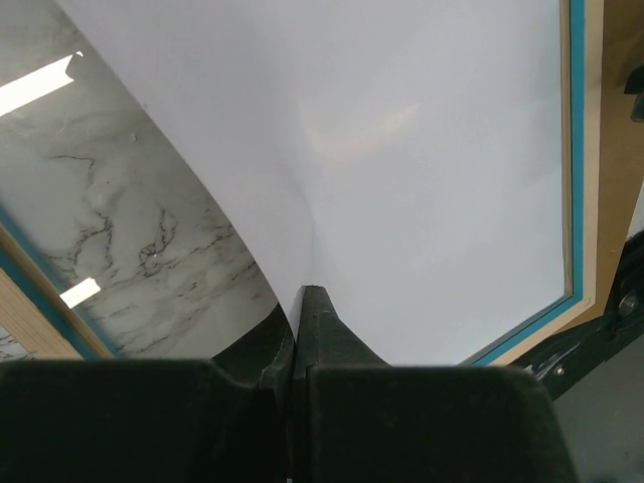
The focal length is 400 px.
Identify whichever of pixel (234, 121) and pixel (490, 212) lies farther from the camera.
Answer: pixel (490, 212)
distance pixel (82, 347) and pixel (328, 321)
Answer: 5.4 inches
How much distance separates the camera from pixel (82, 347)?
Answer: 7.0 inches
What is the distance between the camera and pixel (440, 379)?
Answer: 1.3 inches
